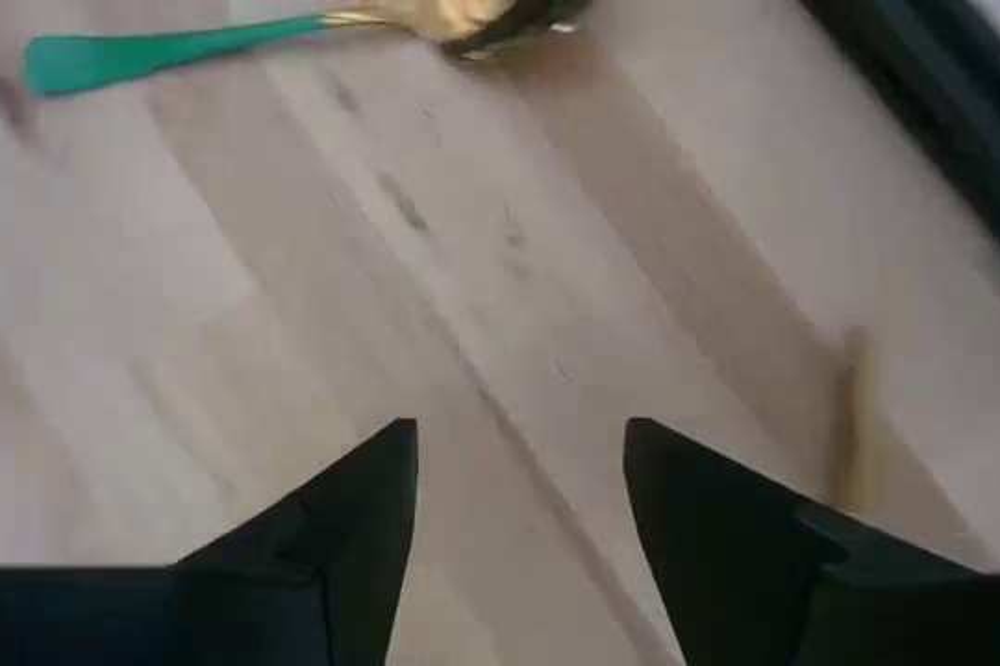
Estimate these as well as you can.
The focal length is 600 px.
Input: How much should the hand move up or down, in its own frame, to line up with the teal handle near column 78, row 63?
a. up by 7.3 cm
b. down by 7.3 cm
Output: a
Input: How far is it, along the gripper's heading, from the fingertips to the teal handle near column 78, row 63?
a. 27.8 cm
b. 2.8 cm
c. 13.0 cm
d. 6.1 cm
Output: c
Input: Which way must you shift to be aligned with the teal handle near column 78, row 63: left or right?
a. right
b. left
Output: b
